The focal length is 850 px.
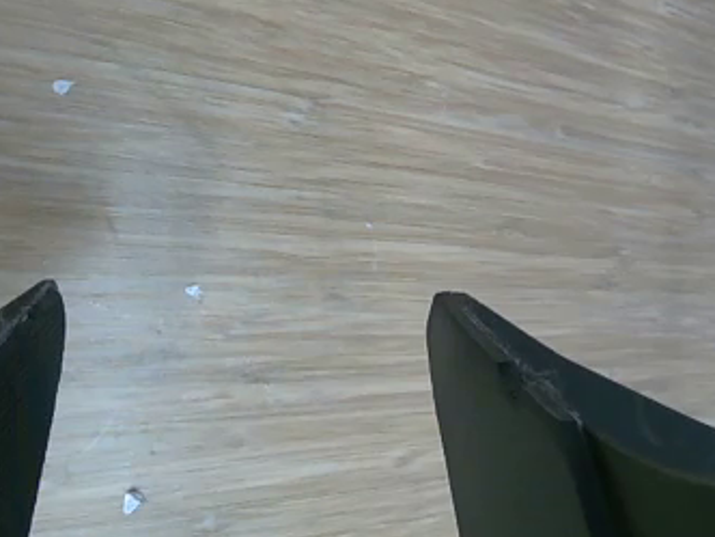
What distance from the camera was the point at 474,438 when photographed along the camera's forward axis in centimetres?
12.6

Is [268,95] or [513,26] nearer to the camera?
[268,95]

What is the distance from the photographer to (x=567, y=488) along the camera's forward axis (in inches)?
3.55

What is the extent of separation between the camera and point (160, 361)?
20.7 cm

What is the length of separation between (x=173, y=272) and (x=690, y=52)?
227mm

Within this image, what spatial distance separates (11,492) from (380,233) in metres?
0.146

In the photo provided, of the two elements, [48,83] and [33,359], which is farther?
[48,83]

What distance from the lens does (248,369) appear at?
0.734 ft

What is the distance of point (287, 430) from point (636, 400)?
0.146 metres

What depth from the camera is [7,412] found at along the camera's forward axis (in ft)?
0.369

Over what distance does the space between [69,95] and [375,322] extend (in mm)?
111

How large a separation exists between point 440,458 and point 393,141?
4.05 inches

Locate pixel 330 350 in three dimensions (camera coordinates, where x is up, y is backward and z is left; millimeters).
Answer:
(-23, -241, 8)

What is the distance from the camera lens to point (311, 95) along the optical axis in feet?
0.728

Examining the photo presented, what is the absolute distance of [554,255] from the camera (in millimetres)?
296

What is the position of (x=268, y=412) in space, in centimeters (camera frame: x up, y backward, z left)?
(-3.9, -23.0, 2.4)

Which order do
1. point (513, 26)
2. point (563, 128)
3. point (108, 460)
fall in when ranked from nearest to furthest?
point (108, 460) → point (513, 26) → point (563, 128)

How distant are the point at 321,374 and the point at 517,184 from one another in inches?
3.63

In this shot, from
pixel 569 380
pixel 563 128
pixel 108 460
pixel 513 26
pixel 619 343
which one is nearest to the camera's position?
pixel 569 380

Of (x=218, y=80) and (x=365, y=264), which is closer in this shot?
(x=218, y=80)

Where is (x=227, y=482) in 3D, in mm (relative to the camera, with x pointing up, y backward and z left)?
(-56, -226, 35)

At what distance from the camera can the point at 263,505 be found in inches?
9.23

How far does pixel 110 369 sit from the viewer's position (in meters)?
0.199
